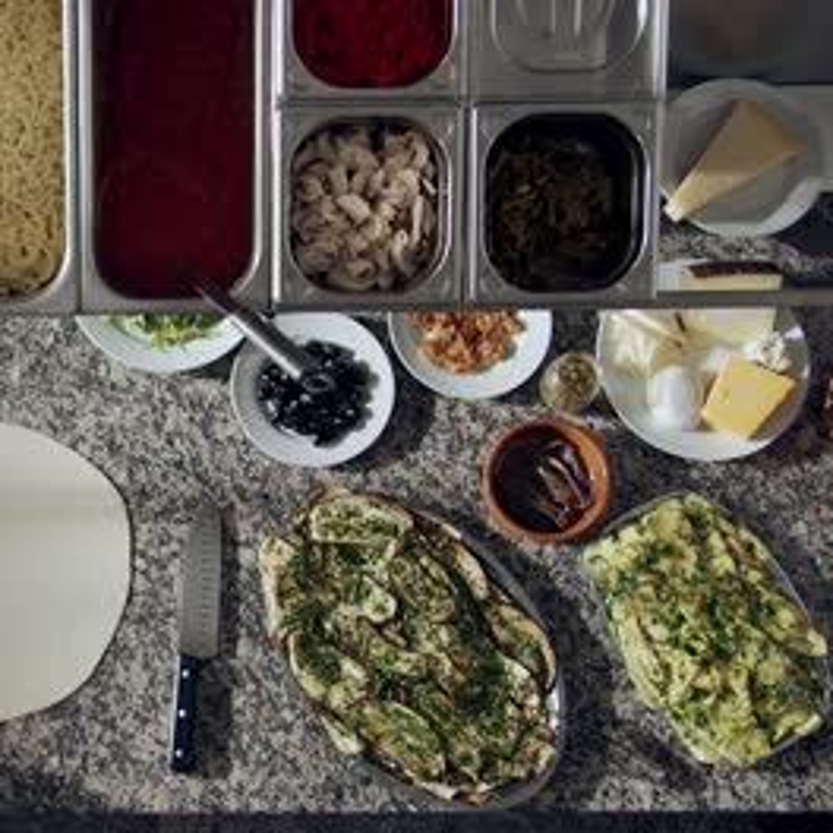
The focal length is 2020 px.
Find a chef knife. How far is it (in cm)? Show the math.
Position in the image: (197, 629)
Edge pixels: (181, 771), (209, 506)
Size in pixels = sqrt((209 - 181)**2 + (771 - 506)**2) = 266 px
Physical size ~ 28.6 cm
Depth = focal length * physical size / size in pixels = 2020 * 28.6 / 266 = 217.2 cm
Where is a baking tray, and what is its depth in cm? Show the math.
Position in the image: (550, 698)
Edge pixels: (452, 525), (496, 809)
Size in pixels = sqrt((496 - 452)**2 + (809 - 525)**2) = 287 px
Physical size ~ 30.0 cm
Depth = focal length * physical size / size in pixels = 2020 * 30.0 / 287 = 211.1 cm
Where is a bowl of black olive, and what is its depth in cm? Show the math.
Position in the image: (307, 411)
Edge pixels: (241, 427), (386, 358)
Size in pixels = sqrt((386 - 241)**2 + (427 - 358)**2) = 161 px
Physical size ~ 17.3 cm
Depth = focal length * physical size / size in pixels = 2020 * 17.3 / 161 = 217.1 cm
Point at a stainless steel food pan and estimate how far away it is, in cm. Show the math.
Position in the image: (446, 203)
Edge pixels: (339, 310), (414, 105)
Size in pixels = sqrt((414 - 339)**2 + (310 - 105)**2) = 218 px
Physical size ~ 20.3 cm
Depth = focal length * physical size / size in pixels = 2020 * 20.3 / 218 = 188.1 cm
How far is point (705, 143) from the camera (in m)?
2.145
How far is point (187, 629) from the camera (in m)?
2.165
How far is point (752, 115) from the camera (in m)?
2.096
